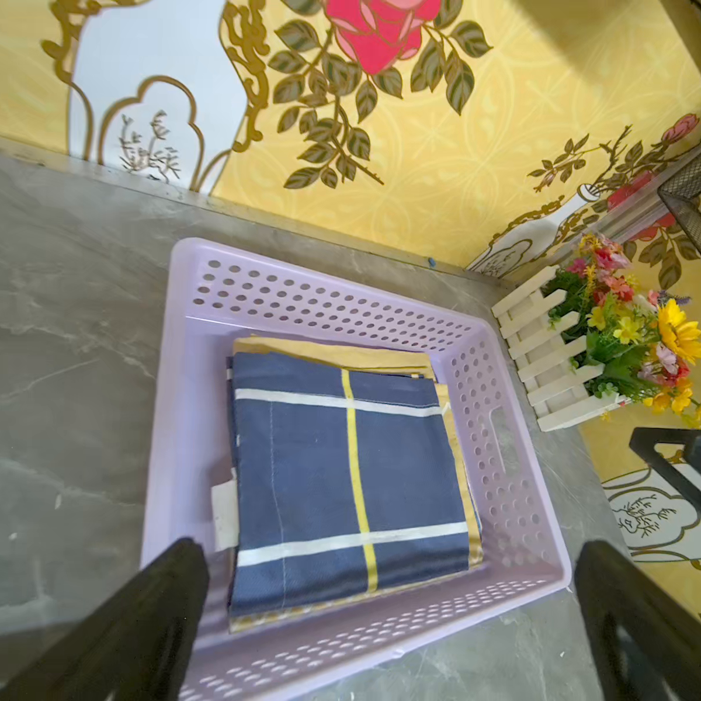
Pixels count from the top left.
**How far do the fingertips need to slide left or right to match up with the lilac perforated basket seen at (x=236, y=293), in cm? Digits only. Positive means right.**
-12.5

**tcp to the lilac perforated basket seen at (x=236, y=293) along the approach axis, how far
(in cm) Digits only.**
24.8

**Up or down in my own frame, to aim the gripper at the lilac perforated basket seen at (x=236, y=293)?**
down

